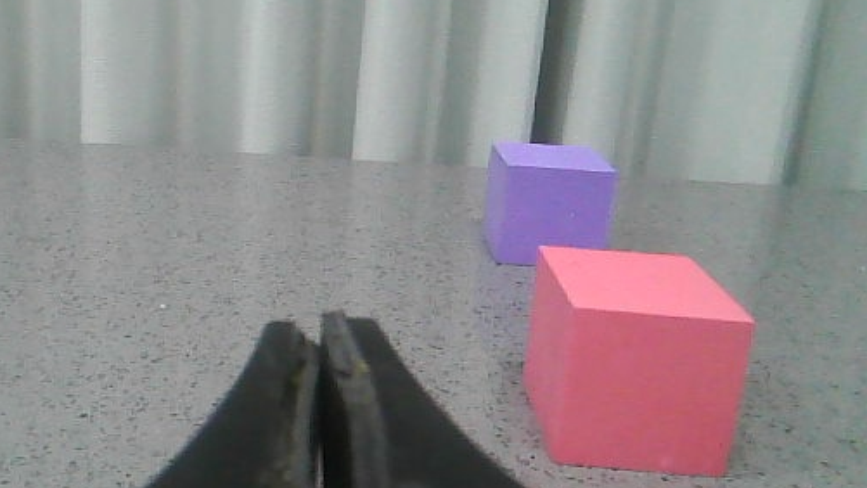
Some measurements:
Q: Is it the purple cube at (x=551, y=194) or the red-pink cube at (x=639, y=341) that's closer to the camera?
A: The red-pink cube is closer.
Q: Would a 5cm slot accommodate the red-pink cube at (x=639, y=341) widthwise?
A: no
